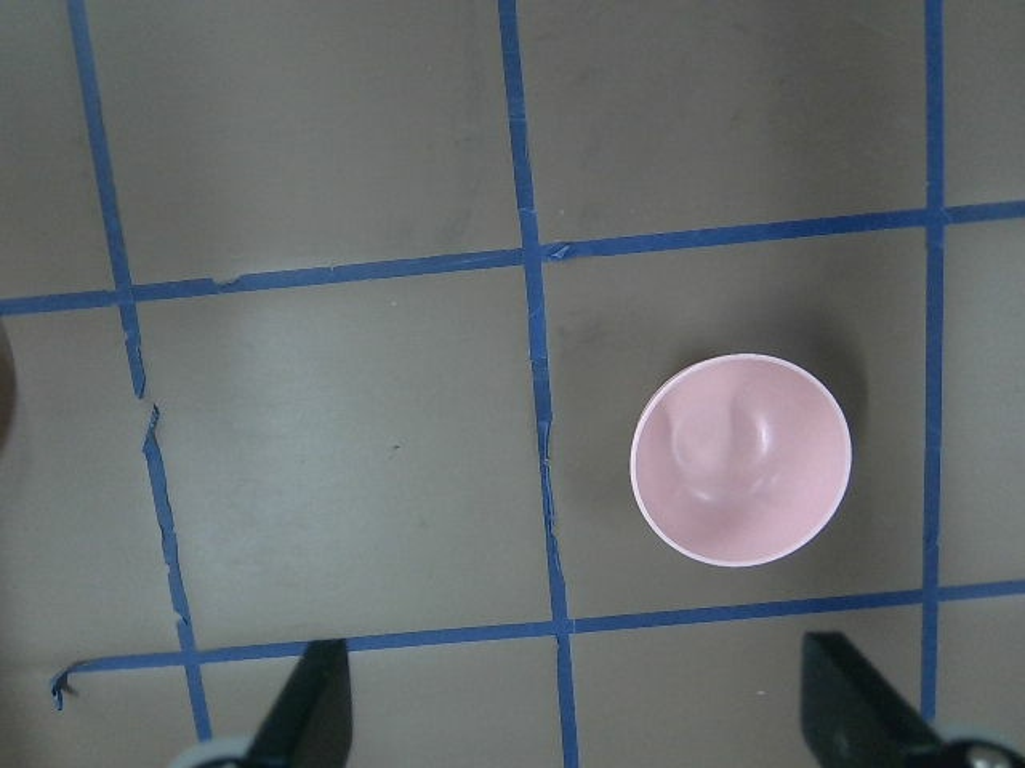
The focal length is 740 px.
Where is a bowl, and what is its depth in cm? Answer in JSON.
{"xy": [742, 439], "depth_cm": 45.4}
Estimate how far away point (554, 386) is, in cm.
45.3
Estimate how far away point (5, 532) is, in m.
0.472
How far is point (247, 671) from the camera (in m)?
0.489
